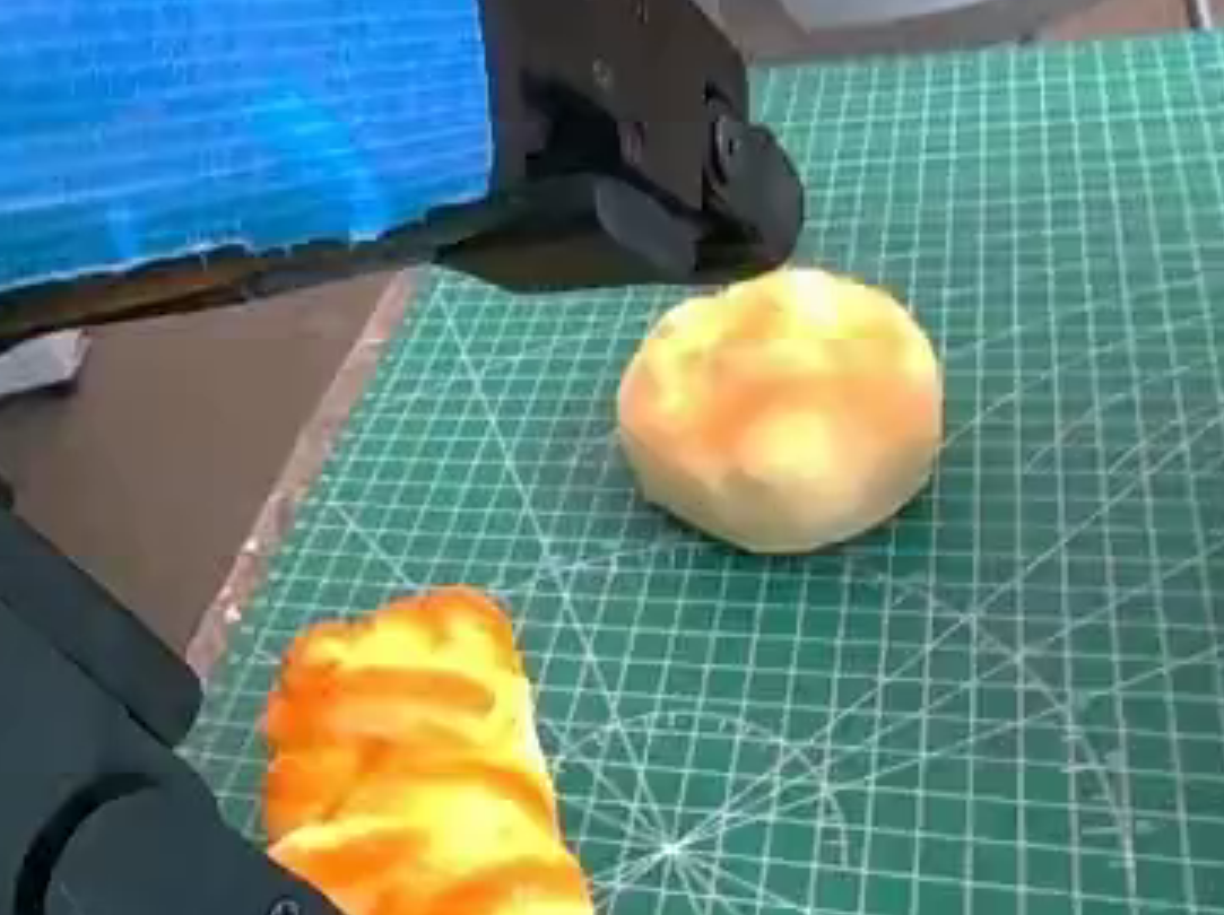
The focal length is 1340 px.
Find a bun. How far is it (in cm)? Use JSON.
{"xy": [781, 408], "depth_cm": 30.5}
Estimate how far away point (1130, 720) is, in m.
0.270
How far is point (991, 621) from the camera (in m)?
0.296
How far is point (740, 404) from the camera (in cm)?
31.0
